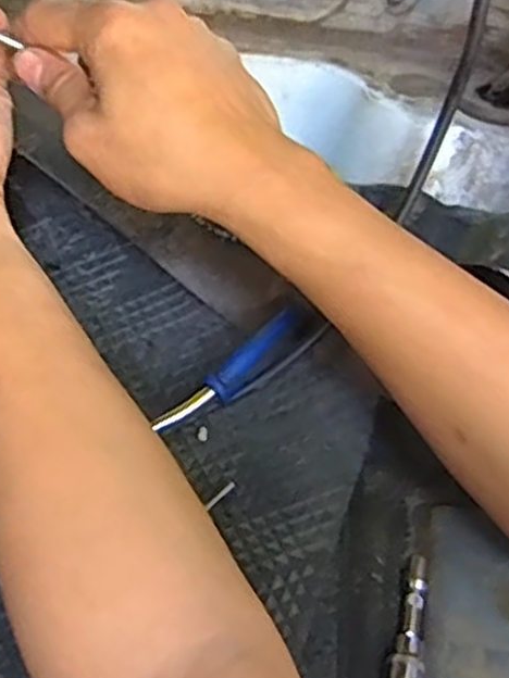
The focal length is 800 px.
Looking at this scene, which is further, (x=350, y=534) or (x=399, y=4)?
(x=399, y=4)

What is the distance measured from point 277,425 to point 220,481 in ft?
0.15

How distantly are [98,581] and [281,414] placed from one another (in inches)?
6.80

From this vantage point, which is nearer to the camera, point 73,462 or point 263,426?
point 73,462

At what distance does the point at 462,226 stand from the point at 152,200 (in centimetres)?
16.0

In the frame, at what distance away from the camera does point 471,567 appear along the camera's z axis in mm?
376

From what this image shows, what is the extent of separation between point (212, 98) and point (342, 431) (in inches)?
6.93

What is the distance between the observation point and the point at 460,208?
1.405 ft

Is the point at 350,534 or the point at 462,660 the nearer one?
the point at 462,660

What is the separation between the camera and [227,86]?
0.37m

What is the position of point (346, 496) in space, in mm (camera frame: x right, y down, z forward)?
(46, 79, 394)

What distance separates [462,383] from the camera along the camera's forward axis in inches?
13.29

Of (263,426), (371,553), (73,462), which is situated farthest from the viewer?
(263,426)

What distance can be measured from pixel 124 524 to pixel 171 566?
0.02 meters

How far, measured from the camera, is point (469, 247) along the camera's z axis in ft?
1.32

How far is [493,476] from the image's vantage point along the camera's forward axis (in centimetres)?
34.4

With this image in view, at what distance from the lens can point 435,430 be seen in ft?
1.17

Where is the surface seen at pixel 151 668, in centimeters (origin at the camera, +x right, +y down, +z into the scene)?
(-3.4, 11.0, 25.7)

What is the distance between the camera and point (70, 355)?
1.132 feet

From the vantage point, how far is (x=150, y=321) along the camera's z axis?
0.46m

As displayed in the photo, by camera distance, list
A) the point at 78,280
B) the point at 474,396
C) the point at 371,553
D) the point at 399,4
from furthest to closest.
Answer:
the point at 399,4 → the point at 78,280 → the point at 371,553 → the point at 474,396

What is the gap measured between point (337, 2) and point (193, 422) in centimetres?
29.6

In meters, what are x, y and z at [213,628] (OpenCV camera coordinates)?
(-0.014, 0.101, 0.272)
